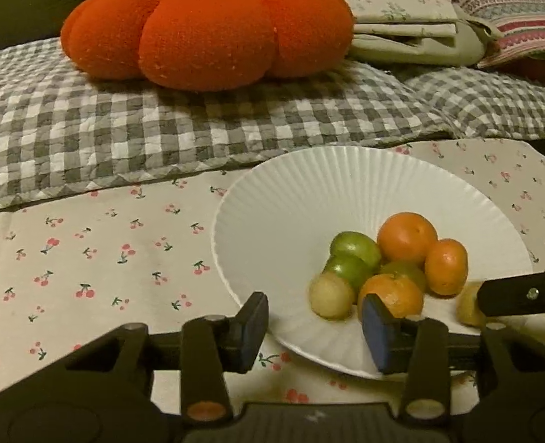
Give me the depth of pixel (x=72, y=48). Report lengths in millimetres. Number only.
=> 310
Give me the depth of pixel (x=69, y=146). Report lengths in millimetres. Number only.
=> 299
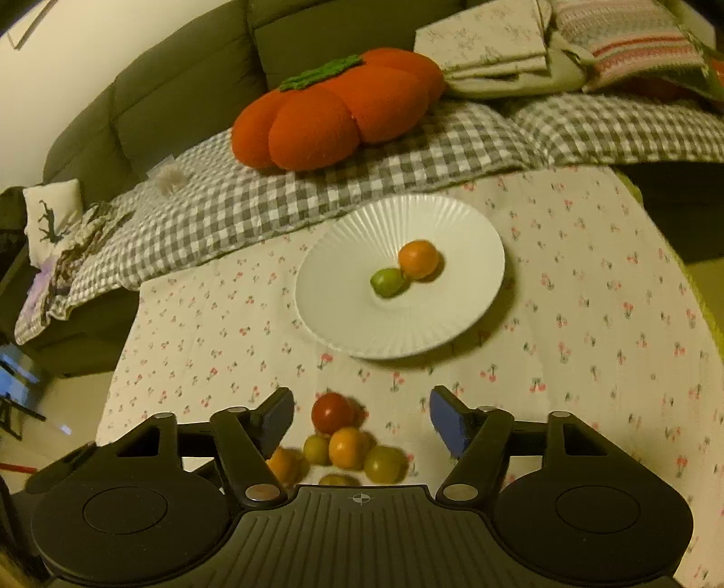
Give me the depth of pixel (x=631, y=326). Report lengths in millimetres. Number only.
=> 239
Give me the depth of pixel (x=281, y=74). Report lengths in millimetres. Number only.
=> 744
